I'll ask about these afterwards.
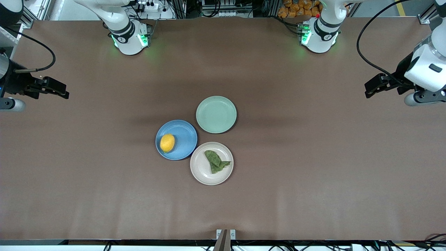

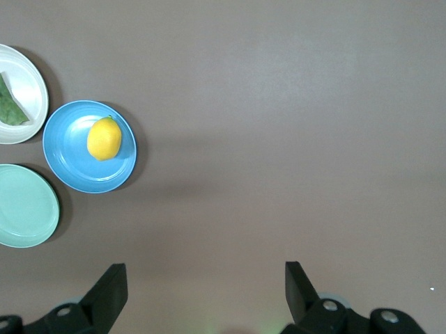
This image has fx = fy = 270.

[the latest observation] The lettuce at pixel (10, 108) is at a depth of 56 cm.
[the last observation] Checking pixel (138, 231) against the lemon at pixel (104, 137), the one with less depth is the lemon at pixel (104, 137).
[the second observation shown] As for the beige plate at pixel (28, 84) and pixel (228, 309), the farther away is pixel (228, 309).
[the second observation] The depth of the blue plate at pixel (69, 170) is 59 cm.
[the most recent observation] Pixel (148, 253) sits 65 cm from the camera.
